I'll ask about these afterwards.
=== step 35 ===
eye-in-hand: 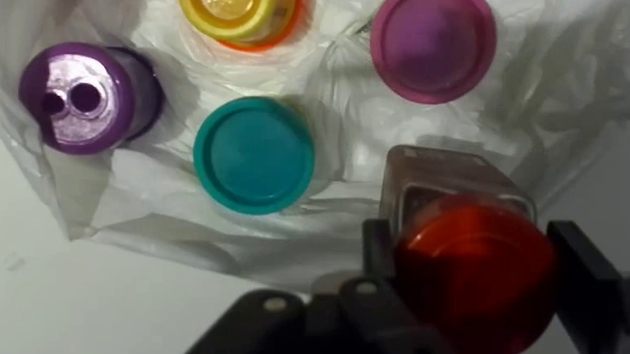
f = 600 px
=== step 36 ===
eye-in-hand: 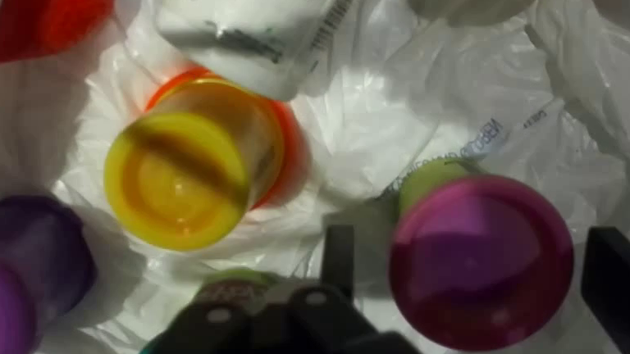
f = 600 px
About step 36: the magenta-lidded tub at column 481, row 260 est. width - 5.1 centimetres
